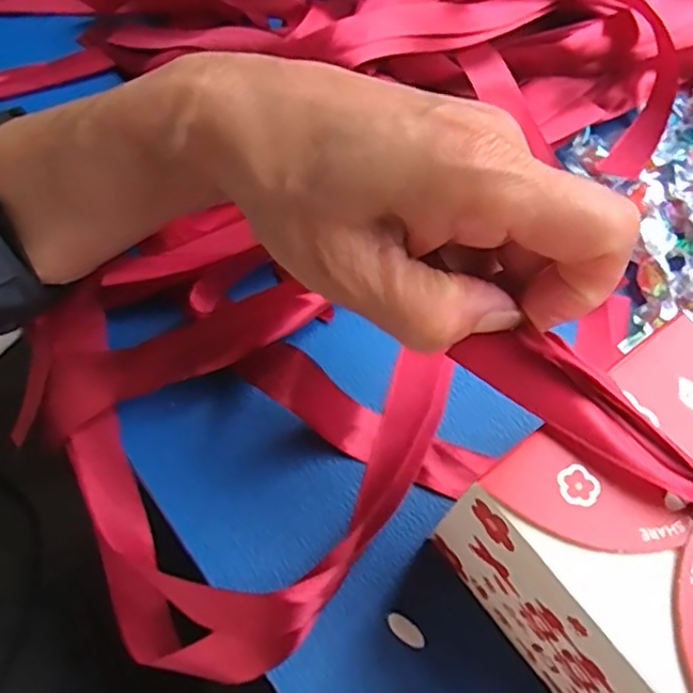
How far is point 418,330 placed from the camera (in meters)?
0.168

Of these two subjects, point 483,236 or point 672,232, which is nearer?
point 483,236

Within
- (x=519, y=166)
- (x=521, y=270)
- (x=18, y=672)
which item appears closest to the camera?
(x=519, y=166)

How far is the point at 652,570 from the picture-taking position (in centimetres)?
15.4

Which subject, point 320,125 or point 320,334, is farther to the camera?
point 320,334

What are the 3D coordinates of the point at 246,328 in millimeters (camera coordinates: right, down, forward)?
(-38, -8, 252)

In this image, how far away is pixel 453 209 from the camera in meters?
0.151

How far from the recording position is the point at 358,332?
0.278 meters

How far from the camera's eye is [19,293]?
19.3cm

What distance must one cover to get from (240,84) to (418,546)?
0.164m

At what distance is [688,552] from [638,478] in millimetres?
19

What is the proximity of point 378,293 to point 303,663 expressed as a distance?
0.407 feet

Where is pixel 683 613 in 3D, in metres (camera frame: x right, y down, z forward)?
(0.075, 0.058, 0.150)

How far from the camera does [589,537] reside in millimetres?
158

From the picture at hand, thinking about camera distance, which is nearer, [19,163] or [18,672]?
[19,163]

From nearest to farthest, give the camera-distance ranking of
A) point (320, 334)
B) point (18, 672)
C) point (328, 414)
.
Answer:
point (328, 414) < point (320, 334) < point (18, 672)

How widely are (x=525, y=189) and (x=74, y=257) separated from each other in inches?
5.94

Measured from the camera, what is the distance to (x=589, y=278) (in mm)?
161

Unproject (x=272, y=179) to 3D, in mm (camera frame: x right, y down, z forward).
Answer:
(-18, -42, 165)

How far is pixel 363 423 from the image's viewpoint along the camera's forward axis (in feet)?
0.796

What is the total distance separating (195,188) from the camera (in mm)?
201

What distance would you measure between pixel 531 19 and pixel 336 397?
8.29 inches

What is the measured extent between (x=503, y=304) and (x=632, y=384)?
39mm
